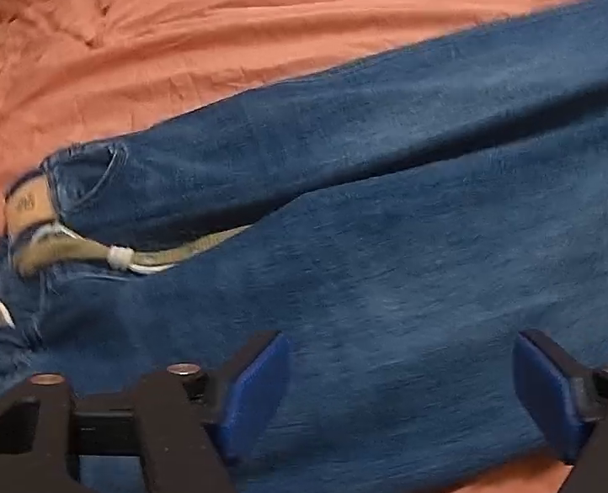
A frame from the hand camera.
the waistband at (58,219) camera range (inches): 18.5
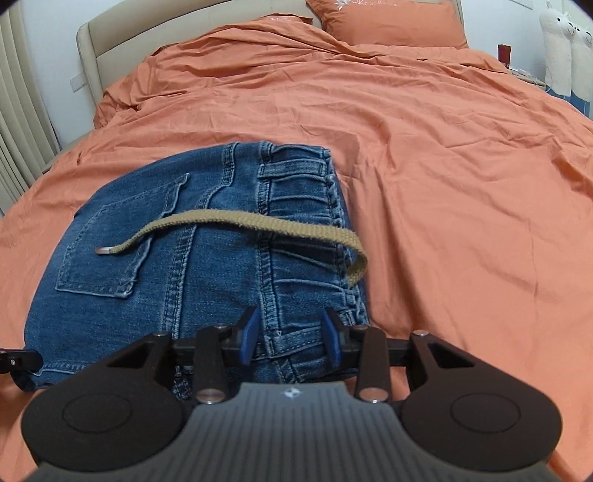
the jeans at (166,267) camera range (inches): 6.3
